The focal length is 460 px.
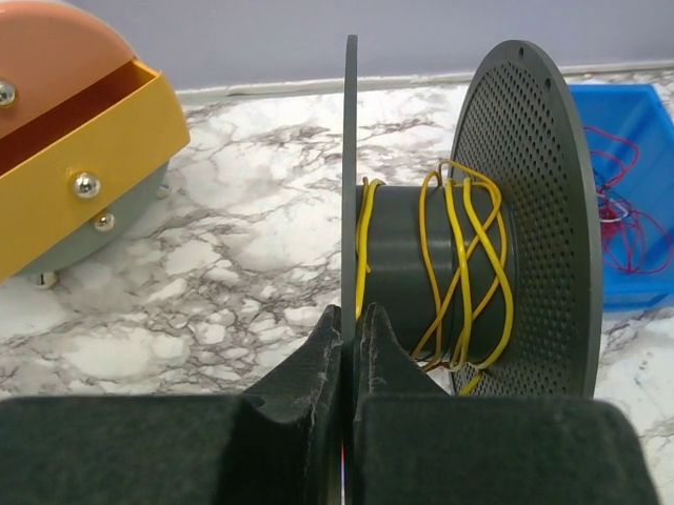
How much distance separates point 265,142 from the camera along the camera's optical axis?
0.606m

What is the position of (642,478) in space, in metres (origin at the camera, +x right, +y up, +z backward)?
(0.021, -0.015, -0.029)

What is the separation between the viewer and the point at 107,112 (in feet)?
1.269

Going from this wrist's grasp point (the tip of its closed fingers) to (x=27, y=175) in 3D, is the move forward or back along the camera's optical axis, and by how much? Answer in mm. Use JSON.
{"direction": "forward", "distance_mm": 214}

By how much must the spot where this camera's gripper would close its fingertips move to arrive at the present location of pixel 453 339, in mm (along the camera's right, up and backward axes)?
(37, -12, -19)

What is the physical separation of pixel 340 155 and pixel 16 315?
39.3cm

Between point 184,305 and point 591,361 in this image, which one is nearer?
point 591,361

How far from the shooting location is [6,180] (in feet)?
1.160

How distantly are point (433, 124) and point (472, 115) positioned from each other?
43.3cm

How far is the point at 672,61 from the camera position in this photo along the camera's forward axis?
679 millimetres

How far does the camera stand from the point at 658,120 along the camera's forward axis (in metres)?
0.462

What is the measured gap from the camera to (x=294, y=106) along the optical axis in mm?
641

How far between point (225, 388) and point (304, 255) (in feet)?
0.530

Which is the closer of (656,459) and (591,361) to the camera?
(591,361)

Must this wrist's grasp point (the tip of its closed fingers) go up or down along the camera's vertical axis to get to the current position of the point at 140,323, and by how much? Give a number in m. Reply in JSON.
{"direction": "down", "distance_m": 0.051}

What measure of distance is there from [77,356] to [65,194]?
0.547 ft

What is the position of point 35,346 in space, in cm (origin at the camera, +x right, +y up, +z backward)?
(-29.3, -9.2, -47.0)

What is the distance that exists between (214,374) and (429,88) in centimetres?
48.1

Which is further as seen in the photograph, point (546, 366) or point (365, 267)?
point (365, 267)

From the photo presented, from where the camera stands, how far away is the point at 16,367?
0.460 meters

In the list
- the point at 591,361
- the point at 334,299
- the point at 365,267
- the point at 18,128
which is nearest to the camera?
the point at 591,361

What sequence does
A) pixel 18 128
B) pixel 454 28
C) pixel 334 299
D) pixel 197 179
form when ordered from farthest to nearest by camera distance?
pixel 454 28, pixel 197 179, pixel 334 299, pixel 18 128

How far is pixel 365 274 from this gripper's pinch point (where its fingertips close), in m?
0.023

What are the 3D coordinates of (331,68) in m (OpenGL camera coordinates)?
(-0.007, 0.263, -0.659)

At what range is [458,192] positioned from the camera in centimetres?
17.9

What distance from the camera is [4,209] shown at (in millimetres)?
364

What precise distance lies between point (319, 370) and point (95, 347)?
44.9 centimetres
